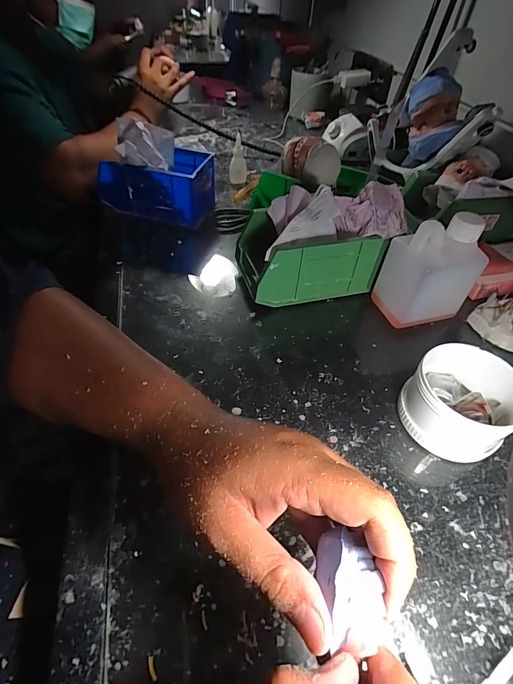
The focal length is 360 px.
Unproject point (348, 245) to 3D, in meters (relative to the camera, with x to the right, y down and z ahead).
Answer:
(0.108, -0.113, 0.418)

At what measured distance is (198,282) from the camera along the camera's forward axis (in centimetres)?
113.5

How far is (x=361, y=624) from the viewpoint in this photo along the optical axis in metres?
0.16

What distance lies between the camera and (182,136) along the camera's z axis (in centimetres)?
86.6

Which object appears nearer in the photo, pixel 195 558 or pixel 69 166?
pixel 195 558

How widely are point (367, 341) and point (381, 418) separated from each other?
0.10m

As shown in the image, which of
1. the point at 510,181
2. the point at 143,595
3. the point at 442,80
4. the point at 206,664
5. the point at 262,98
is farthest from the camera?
the point at 262,98

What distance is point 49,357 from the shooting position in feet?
0.93

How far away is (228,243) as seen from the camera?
0.57 m

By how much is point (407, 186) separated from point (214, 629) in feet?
2.05

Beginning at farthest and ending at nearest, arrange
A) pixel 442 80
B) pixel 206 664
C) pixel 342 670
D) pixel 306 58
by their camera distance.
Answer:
pixel 306 58
pixel 442 80
pixel 206 664
pixel 342 670

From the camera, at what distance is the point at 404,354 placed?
0.41 m

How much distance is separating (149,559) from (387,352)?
31.3 cm

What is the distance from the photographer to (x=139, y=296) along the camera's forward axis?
460 millimetres

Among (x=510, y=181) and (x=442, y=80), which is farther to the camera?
(x=442, y=80)

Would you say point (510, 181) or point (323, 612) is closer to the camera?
point (323, 612)

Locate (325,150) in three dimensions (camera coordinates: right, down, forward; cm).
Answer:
(9.4, -26.4, 48.8)

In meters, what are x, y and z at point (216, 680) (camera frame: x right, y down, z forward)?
(-0.025, 0.210, 0.220)

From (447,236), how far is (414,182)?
23.8cm

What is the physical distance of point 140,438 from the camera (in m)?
0.24

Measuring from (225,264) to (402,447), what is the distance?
2.765 feet

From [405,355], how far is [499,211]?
1.009 ft

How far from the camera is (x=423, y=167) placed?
1.881 feet
